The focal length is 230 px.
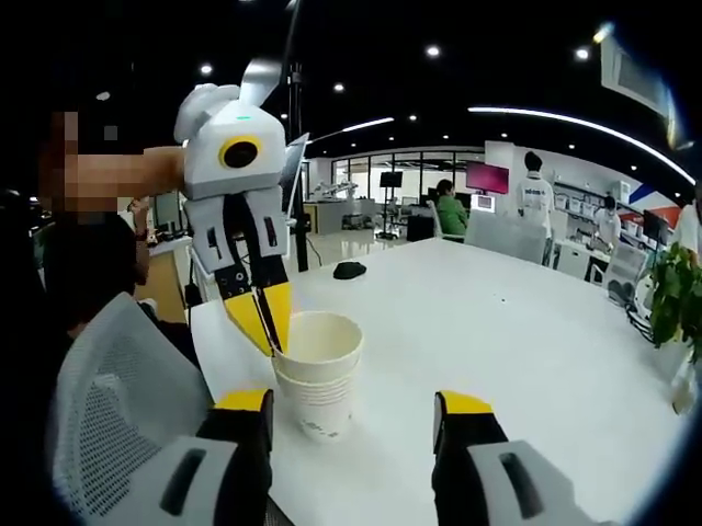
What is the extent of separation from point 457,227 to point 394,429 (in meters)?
2.256

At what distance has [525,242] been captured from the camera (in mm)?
878

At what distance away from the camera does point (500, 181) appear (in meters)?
2.294

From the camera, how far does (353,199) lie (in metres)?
5.180

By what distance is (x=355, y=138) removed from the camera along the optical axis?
510.0 cm

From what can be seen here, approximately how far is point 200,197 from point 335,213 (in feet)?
16.662

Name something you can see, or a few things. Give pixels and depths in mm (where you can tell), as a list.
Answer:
- white table [505,318]: 424 mm
- white mesh chair [110,374]

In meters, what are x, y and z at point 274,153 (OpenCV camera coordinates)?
(-0.055, -0.091, 0.140)

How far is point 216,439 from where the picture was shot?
0.171 feet

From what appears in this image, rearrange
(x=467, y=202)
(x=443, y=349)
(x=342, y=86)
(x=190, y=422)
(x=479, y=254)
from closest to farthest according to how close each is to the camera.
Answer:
(x=190, y=422)
(x=443, y=349)
(x=479, y=254)
(x=342, y=86)
(x=467, y=202)

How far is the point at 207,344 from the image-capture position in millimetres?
339

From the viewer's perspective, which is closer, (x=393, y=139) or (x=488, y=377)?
(x=488, y=377)

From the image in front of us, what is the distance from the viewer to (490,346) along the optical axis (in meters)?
0.340

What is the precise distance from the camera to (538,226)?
833 millimetres

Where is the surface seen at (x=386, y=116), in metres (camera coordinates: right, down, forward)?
(0.661, -3.130, 3.538)

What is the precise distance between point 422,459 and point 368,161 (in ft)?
19.607

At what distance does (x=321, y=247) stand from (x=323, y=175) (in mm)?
2528

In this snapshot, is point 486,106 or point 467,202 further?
point 467,202
